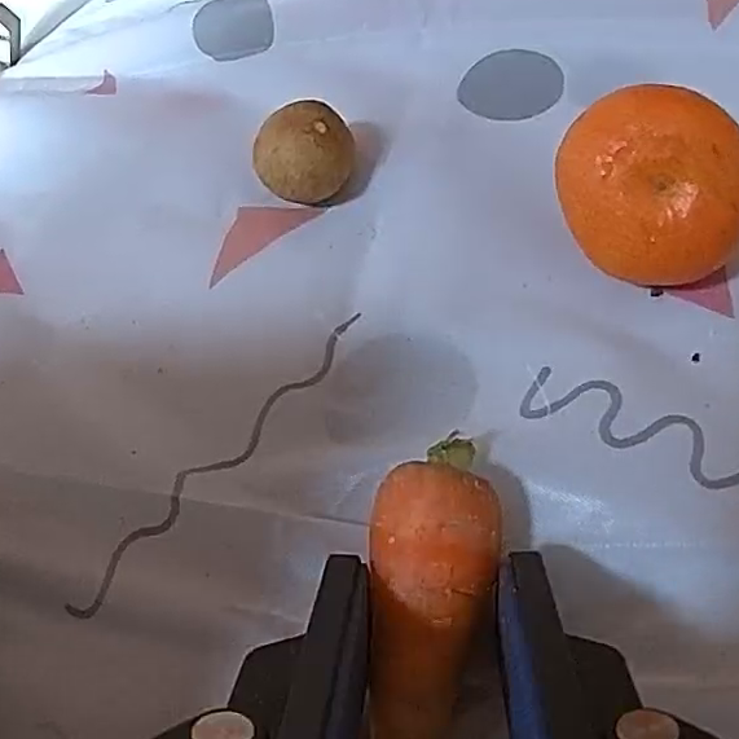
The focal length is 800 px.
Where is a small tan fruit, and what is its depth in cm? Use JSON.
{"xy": [302, 149], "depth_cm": 18.6}
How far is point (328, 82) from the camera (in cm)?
23.1
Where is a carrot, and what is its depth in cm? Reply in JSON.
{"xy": [431, 517], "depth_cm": 11.7}
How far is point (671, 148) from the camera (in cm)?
14.1
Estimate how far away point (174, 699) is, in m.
0.12
